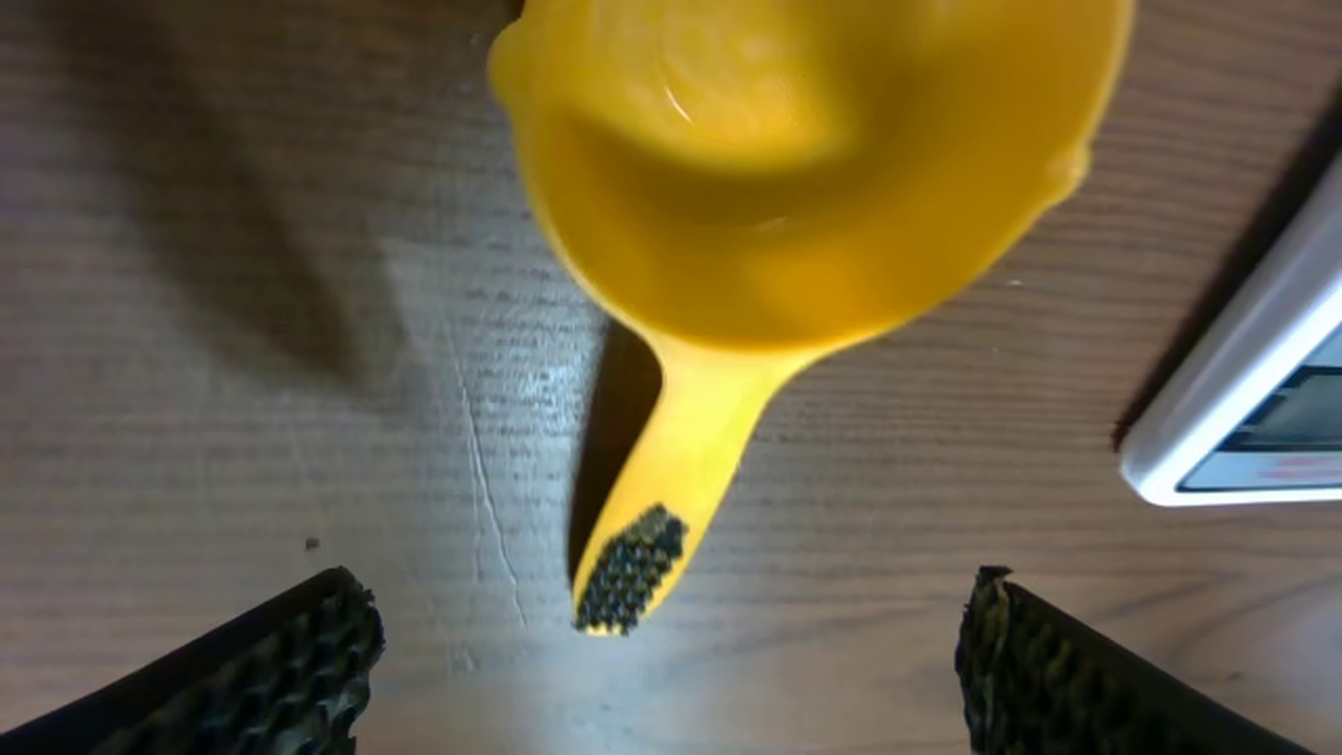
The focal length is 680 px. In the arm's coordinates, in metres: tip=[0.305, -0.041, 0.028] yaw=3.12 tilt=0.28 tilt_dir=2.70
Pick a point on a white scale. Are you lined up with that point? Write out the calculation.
White scale: at (1231, 441)
Where the gripper would land: (633, 496)
Gap right in the image ≈ 0.129 m
Gap up in the image ≈ -0.008 m (measured parallel to the ground, though from here the point appears above the landing spot)
Image right, in the arm's axes = (cos(yaw), sin(yaw)) = (cos(3.12), sin(3.12)) = (-1.000, 0.022)
Image up, in the arm's axes = (-sin(yaw), cos(yaw)) = (-0.022, -1.000)
Move = gap right · image right + gap up · image up = 0.129 · (-1.000, 0.022) + (-0.008) · (-0.022, -1.000) = (-0.129, 0.011) m
Goal = tip + move = (0.305, -0.041) + (-0.129, 0.011) = (0.176, -0.030) m
Length of the move = √((-0.129)² + 0.011²) = 0.129 m
Lined up (within 0.02 m)? 0.129 ≥ 0.02, so no
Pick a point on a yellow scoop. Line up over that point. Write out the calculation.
Yellow scoop: at (793, 156)
Where the gripper would land: (633, 496)
Gap right in the image ≈ 0.028 m
Gap up in the image ≈ 0.053 m
Image right, in the arm's axes = (cos(yaw), sin(yaw)) = (cos(3.12), sin(3.12)) = (-1.000, 0.022)
Image up, in the arm's axes = (-sin(yaw), cos(yaw)) = (-0.022, -1.000)
Move = gap right · image right + gap up · image up = 0.028 · (-1.000, 0.022) + 0.053 · (-0.022, -1.000) = (-0.029, -0.052) m
Goal = tip + move = (0.305, -0.041) + (-0.029, -0.052) = (0.276, -0.093) m
Length of the move = √((-0.029)² + (-0.052)²) = 0.060 m
Lined up already (within 0.02 m)? 0.060 ≥ 0.02, so no
